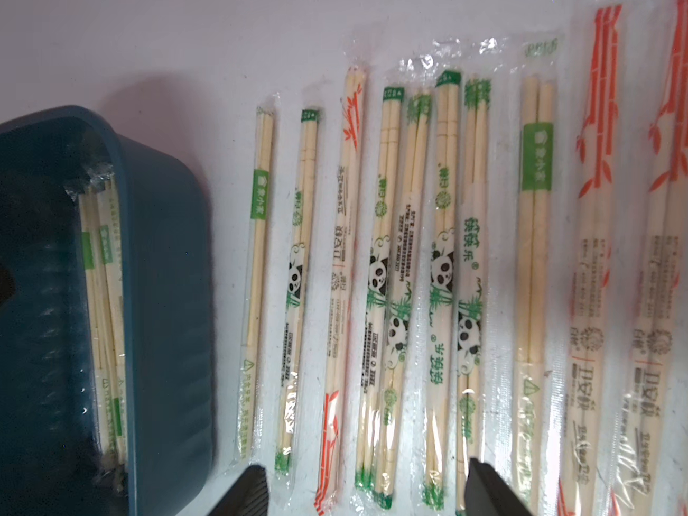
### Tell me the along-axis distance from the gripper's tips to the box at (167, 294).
4.4 in

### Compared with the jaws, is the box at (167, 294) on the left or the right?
Left

